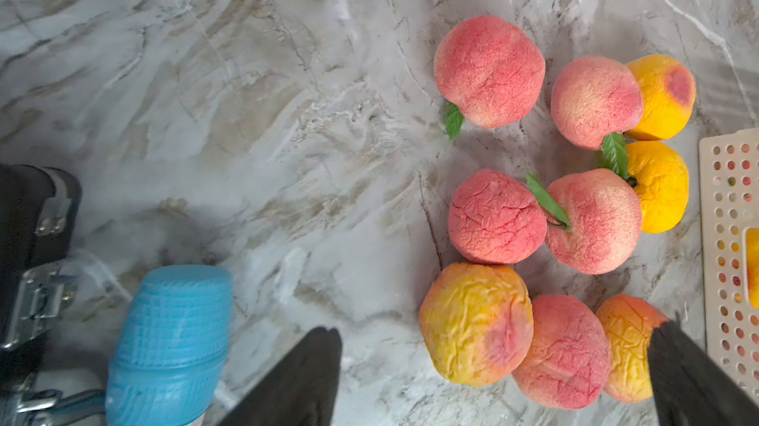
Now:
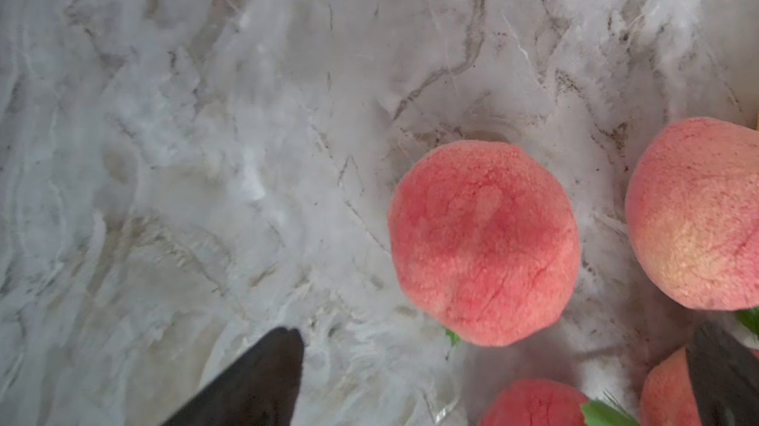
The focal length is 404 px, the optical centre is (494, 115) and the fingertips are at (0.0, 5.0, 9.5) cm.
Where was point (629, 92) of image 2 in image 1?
[556, 44]
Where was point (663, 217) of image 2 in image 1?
[577, 83]
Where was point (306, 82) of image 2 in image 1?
out of view
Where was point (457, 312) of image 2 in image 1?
[476, 100]
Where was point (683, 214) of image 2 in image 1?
[587, 81]
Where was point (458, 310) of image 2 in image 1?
[477, 99]
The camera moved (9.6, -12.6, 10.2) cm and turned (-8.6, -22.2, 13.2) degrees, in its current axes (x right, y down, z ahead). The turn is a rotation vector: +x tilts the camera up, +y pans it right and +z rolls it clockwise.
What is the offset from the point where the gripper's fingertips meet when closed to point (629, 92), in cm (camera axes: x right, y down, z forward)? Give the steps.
In image 1: (556, 44)
Lens distortion: small
Corrected for the turn = (556, 44) rotated by (8.6, 22.2, -13.2) degrees = (711, -72)
Shift in y = -72 − 92 = -164 px
Pixels from centre = -72 − 115 = -187 px
Depth = (focal length × move down − pixels from centre × move ahead) / shift = (404 × (-12.6) − (-187) × 10.2) / (-164) = (-5090.4 − (-1907.4)) / (-164) = -3183 / (-164) = 19.4 cm
Right of the camera = (x − centre x) × depth / focal length = (629 − 494) × 19.4 / 404 = 6.5 cm
Down from the camera = (y − centre y) × depth / focal length = (92 − 115) × 19.4 / 404 = -1.1 cm
Offset = (right, down, depth) − fingertips = (6.5, -1.1, 19.4) − (0.0, 5.0, 9.5) = (6.5, -6.1, 9.9) cm
Between the fingers? no
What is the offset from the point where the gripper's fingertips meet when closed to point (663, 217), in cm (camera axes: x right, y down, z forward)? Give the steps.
In image 1: (577, 83)
Lens distortion: small
Corrected for the turn = (577, 83) rotated by (8.6, 22.2, -13.2) degrees = (749, -34)
Shift in y = -34 − 217 = -251 px
Pixels from centre = -34 − 115 = -149 px
Depth = (focal length × move down − pixels from centre × move ahead) / shift = (404 × (-12.6) − (-149) × 10.2) / (-251) = (-5090.4 − (-1519.8)) / (-251) = -3570.6 / (-251) = 14.2 cm
Right of the camera ≈ 5.9 cm
Down from the camera ≈ 3.3 cm
Offset = (right, down, depth) − fingertips = (5.9, 3.3, 14.2) − (0.0, 5.0, 9.5) = (5.9, -1.7, 4.7) cm
Between the fingers? no
